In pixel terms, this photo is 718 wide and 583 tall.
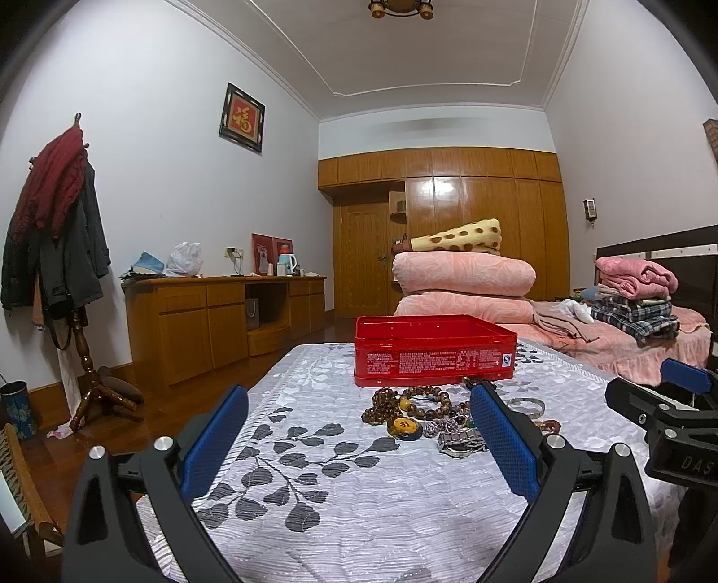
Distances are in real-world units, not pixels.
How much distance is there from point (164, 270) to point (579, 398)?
2.147m

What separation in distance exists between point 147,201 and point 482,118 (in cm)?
420.2

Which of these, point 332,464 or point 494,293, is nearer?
point 332,464

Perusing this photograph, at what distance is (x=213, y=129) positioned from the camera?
1.862 meters

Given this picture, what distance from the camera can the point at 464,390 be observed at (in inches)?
13.60

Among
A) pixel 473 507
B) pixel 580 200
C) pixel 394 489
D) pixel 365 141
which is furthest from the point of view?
pixel 365 141

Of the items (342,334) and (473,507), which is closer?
(473,507)

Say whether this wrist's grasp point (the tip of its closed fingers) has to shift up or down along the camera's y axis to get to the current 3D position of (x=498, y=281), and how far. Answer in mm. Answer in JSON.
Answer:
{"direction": "up", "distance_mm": 135}

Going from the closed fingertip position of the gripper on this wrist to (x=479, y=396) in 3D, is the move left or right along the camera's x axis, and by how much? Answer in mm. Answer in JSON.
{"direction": "right", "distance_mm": 49}

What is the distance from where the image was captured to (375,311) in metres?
4.238

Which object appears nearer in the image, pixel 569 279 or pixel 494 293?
pixel 494 293

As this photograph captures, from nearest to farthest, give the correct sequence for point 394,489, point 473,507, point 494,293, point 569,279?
point 473,507, point 394,489, point 494,293, point 569,279

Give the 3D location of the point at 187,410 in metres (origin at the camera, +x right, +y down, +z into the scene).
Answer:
(-0.884, 0.541, 1.145)

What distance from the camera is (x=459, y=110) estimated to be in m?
3.151

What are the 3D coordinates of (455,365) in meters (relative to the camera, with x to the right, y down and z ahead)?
(0.134, 0.085, 0.364)

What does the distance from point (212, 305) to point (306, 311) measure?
49.47 inches

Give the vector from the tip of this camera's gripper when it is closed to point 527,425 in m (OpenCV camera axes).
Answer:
(0.055, 0.005, -0.059)

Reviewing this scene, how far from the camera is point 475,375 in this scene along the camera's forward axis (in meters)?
0.365

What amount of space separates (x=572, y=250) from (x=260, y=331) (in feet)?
12.364

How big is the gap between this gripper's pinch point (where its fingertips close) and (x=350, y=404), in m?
0.199

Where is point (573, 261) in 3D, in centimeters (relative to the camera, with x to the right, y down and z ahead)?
(279.7, -57.6, 276.7)

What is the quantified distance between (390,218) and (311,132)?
5.966ft

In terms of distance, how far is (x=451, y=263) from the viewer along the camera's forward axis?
1129 mm

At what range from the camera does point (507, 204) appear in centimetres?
309.5

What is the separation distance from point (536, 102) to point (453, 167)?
73.65 inches

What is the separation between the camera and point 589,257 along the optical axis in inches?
91.61

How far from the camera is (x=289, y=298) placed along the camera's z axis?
8.107 ft
